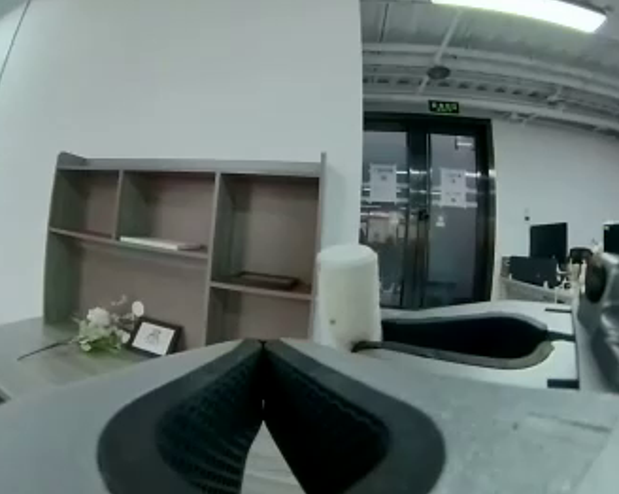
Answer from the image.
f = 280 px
farther item, the spot at pixel x=444, y=242 vs the spot at pixel x=148, y=176: the spot at pixel x=444, y=242
the spot at pixel x=521, y=223 vs the spot at pixel x=414, y=395 closest: the spot at pixel x=414, y=395
the spot at pixel x=418, y=376 z distance from camera: 8.5 cm
the spot at pixel x=453, y=80 to the spot at pixel x=521, y=223 straight line: 199.4 cm
est. distance the spot at pixel x=148, y=176 to the spot at pixel x=418, y=376: 87.7 cm
dist the spot at pixel x=444, y=242 to the spot at pixel x=414, y=395: 386.7 cm
